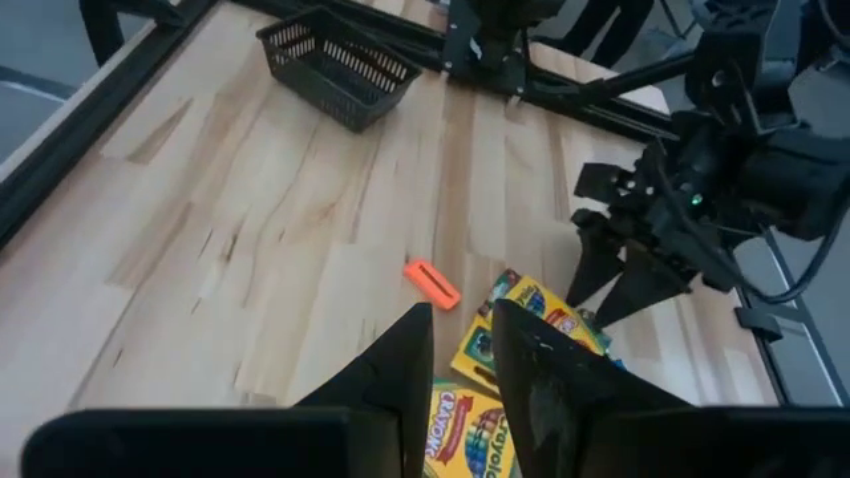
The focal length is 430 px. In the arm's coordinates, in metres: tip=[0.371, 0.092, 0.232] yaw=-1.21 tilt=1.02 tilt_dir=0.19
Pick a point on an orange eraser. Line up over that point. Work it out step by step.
Orange eraser: pixel (426, 278)
Where the gripper would land: (350, 475)
Gap right in the picture ≈ 0.052 m
Gap up in the picture ≈ 0.165 m
Picture right, in the arm's axes = (cos(yaw), sin(yaw)) = (cos(-1.21), sin(-1.21)) = (0.353, -0.936)
Picture up, in the arm's axes = (-sin(yaw), cos(yaw)) = (0.936, 0.353)
Move = gap right × picture right + gap up × picture up = 0.052 × (0.353, -0.936) + 0.165 × (0.936, 0.353) = (0.173, 0.010) m
New position = tip + move = (0.371, 0.092) + (0.173, 0.010) = (0.544, 0.102) m
Length of the move = √(0.173² + 0.010²) = 0.173 m
Already lined up (within 0.02 m)? 0.173 ≥ 0.02, so no
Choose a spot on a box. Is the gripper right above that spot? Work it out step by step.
Box: pixel (470, 450)
Where the gripper would land: (350, 475)
Gap right in the picture ≈ 0.082 m
Gap up in the picture ≈ 0.016 m
Picture right, in the arm's axes = (cos(yaw), sin(yaw)) = (cos(-1.21), sin(-1.21)) = (0.353, -0.936)
Picture up, in the arm's axes = (-sin(yaw), cos(yaw)) = (0.936, 0.353)
Move = gap right × picture right + gap up × picture up = 0.082 × (0.353, -0.936) + 0.016 × (0.936, 0.353) = (0.044, -0.071) m
New position = tip + move = (0.371, 0.092) + (0.044, -0.071) = (0.415, 0.021) m
Length of the move = √(0.044² + (-0.071)²) = 0.084 m
Lined up (within 0.02 m)? 0.084 ≥ 0.02, so no
